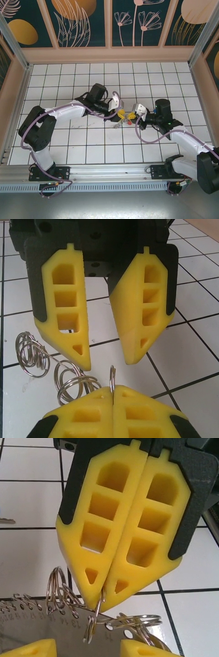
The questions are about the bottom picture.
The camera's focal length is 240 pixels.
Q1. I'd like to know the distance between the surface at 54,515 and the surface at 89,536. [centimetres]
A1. 23.7 cm

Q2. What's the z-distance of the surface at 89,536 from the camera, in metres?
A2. 0.098 m

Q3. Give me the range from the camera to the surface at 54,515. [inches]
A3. 12.7 in

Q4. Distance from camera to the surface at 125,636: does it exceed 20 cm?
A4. no

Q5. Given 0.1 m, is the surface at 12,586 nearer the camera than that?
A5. no

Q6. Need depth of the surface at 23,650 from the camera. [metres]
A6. 0.077 m

